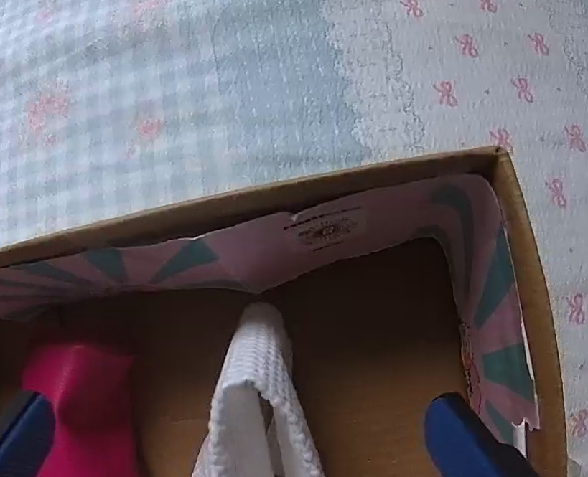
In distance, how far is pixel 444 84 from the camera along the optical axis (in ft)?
0.741

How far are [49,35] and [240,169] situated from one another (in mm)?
205

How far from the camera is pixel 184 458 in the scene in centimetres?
21.0

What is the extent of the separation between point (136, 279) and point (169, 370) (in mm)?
60

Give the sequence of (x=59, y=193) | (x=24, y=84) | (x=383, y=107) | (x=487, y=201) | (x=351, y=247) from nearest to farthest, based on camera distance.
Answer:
(x=487, y=201)
(x=351, y=247)
(x=383, y=107)
(x=59, y=193)
(x=24, y=84)

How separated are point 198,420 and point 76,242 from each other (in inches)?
4.87

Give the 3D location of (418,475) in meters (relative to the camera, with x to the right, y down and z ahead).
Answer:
(0.065, 0.115, 0.190)

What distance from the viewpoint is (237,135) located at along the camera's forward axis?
0.785ft

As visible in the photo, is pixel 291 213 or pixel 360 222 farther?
pixel 360 222

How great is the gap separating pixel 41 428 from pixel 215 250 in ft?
0.269

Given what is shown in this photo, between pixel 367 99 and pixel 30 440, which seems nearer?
pixel 30 440

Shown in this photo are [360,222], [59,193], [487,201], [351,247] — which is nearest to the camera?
[487,201]

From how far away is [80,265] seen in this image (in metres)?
0.157

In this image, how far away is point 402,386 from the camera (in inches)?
7.85

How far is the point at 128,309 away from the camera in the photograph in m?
0.225

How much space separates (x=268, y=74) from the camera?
0.798 feet

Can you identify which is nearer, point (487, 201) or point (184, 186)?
point (487, 201)

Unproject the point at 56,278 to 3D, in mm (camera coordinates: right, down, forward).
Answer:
(-101, 16, 169)

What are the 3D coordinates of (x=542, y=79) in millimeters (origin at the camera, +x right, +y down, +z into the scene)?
(147, -94, 216)

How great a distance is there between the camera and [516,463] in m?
0.079

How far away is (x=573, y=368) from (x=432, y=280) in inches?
3.73

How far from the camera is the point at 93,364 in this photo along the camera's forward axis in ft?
0.603

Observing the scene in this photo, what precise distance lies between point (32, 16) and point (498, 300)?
38.5 centimetres
